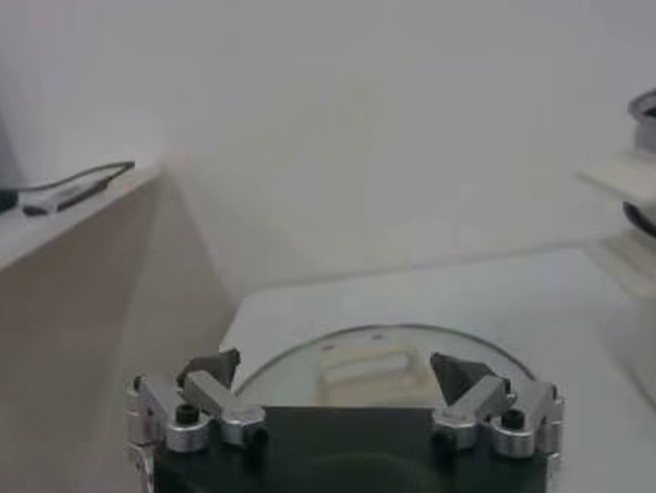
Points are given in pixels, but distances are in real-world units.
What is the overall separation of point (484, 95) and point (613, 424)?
388mm

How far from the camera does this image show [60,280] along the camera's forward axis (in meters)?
0.733

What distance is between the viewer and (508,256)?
2.169 ft

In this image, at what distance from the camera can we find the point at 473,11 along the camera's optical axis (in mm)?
559

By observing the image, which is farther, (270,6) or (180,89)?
(180,89)

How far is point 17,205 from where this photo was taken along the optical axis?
1.643ft

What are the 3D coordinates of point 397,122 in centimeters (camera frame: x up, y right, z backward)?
(15.5, 8.6, -61.7)

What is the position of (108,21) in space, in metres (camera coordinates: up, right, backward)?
(0.276, -0.270, -0.594)

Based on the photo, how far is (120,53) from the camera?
607 mm

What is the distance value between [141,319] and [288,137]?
36.2cm

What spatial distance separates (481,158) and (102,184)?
0.448 metres

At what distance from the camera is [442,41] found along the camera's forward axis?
57.6cm

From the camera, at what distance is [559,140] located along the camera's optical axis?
61.1 centimetres

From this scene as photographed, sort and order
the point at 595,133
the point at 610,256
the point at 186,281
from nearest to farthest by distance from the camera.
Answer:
the point at 610,256 < the point at 595,133 < the point at 186,281

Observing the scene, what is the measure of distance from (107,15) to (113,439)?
66.8cm

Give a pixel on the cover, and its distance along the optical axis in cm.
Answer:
[382,368], 42.2 cm

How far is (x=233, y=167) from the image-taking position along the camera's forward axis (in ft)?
2.141

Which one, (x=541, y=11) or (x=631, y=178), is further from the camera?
(x=541, y=11)
